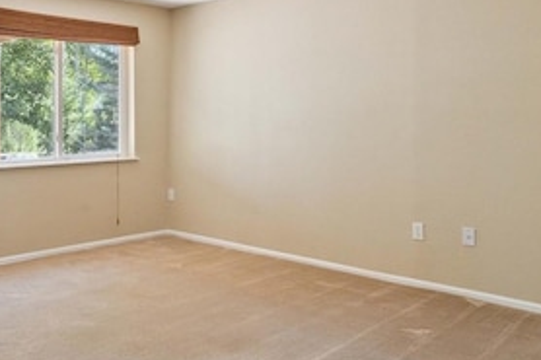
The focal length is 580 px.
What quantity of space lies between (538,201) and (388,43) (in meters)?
1.47

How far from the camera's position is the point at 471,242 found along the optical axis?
14.5 ft

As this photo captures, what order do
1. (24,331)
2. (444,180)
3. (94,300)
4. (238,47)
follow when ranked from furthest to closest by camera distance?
1. (238,47)
2. (444,180)
3. (94,300)
4. (24,331)

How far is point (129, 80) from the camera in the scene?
5.69 meters

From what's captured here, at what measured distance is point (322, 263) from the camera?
508 centimetres

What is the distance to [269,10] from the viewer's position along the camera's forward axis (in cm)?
523

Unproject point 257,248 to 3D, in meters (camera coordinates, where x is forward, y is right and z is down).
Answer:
(5.48, -0.15, 0.61)

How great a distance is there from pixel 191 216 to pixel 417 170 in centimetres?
235

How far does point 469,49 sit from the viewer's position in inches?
170

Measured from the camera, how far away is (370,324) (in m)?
3.76

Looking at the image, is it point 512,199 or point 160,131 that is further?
point 160,131

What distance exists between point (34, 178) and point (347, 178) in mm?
2639

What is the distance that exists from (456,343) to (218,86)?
314 centimetres

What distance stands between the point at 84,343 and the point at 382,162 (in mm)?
2678

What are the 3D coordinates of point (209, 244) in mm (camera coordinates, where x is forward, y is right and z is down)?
(5748, -624, 621)

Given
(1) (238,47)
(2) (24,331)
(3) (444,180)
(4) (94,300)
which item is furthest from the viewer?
(1) (238,47)

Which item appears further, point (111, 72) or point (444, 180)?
point (111, 72)

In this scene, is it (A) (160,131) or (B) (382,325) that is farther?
(A) (160,131)

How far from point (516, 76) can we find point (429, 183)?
0.92 meters

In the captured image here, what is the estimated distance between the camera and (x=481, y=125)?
4.32 meters

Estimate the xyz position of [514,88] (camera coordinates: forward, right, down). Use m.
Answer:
(4.18, 1.53, -0.61)

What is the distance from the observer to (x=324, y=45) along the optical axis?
4947 mm

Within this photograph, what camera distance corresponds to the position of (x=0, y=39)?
455cm
